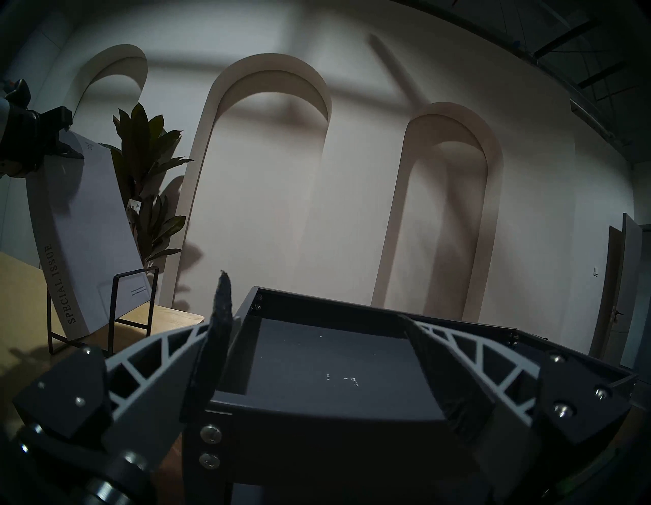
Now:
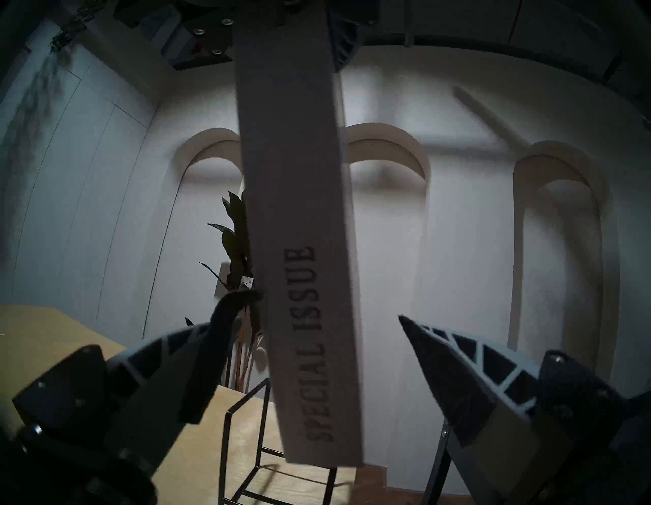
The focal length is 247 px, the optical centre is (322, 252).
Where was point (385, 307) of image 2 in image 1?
[277, 238]
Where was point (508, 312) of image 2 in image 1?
[380, 249]
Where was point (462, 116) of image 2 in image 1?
[372, 64]
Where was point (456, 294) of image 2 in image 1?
[338, 230]
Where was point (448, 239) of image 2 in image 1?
[338, 180]
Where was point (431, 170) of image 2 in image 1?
[332, 112]
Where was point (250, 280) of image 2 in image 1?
[138, 204]
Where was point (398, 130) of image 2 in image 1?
[308, 67]
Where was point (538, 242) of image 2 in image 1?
[421, 194]
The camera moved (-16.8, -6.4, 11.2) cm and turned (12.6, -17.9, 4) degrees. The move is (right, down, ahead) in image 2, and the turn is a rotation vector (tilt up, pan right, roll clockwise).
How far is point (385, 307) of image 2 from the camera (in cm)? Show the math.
Same point in image 1: (277, 238)
Lens distortion: small
Corrected for the turn = (277, 238) rotated by (-12.6, 17.9, -4) degrees = (356, 293)
Shift in x = 356 - 385 = -29 px
Pixels from centre = 356 - 322 = 34 px
Depth = (focal length * move right - pixels from centre * move ahead) / shift = (247 * (-16.8) - 34 * 11.2) / (-29) = (-4149.6 - 380.8) / (-29) = -4530.4 / (-29) = 156.2 cm
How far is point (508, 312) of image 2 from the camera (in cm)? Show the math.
Same point in image 1: (380, 249)
Lens distortion: too large to triangulate
Depth by eye ~ 121.7 cm
